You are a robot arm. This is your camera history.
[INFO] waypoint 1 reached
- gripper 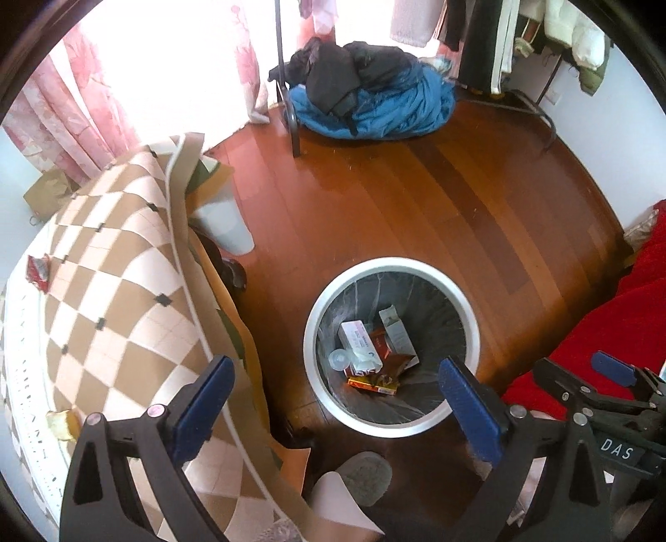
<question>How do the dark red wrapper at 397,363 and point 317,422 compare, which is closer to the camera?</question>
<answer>The dark red wrapper at 397,363.</answer>
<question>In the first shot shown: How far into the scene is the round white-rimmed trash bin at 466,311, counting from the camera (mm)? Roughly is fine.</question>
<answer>337 mm.</answer>
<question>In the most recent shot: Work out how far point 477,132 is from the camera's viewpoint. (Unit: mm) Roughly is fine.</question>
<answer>865 mm.</answer>
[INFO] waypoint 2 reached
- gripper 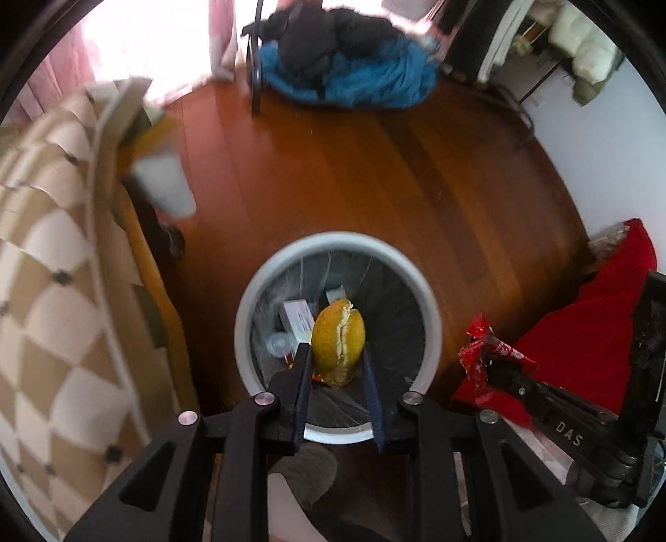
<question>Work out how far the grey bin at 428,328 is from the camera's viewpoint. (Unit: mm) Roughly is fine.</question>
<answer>314 mm.</answer>
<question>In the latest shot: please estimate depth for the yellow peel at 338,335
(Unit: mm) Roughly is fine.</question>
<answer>108 mm.</answer>
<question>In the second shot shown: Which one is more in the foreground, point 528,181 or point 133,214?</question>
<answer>Point 133,214.</answer>
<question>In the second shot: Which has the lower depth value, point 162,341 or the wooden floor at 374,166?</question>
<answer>Point 162,341.</answer>
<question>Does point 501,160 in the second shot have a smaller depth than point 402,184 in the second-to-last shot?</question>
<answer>Nope.</answer>
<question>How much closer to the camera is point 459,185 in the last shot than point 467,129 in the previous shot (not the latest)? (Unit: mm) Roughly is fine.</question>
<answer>122 mm.</answer>
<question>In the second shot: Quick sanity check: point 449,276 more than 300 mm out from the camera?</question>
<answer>Yep.</answer>
